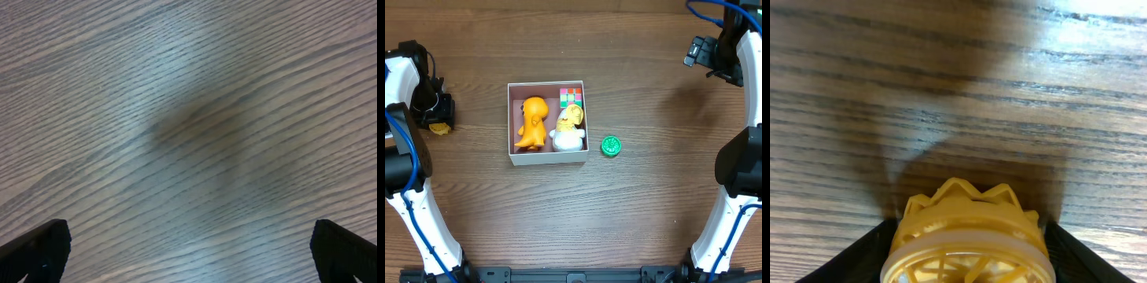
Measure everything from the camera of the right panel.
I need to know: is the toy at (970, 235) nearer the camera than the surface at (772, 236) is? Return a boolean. True
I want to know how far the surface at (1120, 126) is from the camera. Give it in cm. Its depth is about 6.8 cm.
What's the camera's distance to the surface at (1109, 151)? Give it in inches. Roughly 2.9 in from the viewpoint.
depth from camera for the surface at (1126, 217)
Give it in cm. Its depth is about 8.7 cm.
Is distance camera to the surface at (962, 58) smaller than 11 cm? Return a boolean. True
